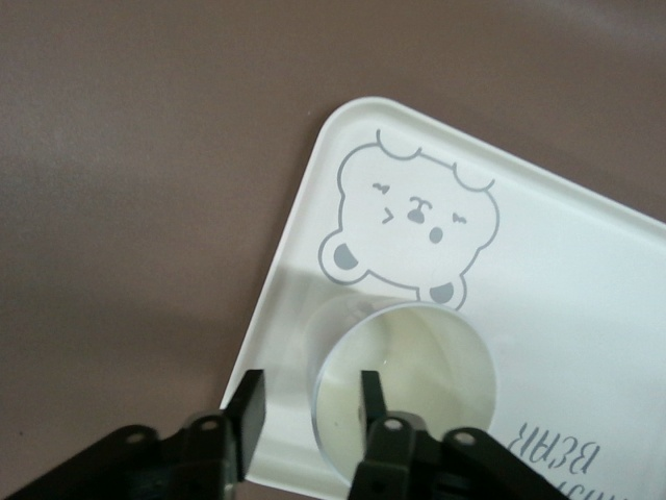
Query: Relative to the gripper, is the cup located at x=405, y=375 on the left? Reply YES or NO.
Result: NO
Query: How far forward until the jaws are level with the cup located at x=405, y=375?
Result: ~56 millimetres
